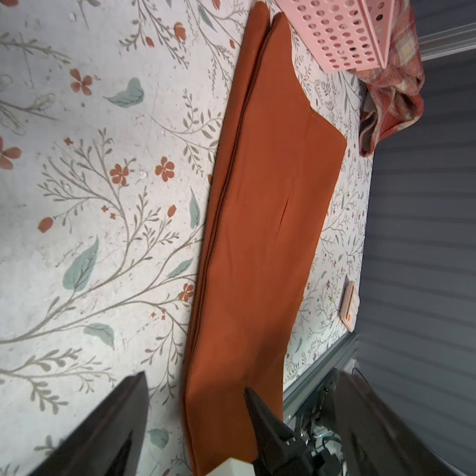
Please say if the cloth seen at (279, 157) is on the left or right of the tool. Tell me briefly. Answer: Right!
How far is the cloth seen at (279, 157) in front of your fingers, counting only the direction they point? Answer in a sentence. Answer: That'd be 255 millimeters.
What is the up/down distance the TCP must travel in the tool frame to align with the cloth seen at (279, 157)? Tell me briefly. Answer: Just 25 millimeters up.
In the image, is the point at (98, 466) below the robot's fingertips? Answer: Yes.
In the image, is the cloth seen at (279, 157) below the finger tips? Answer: No.
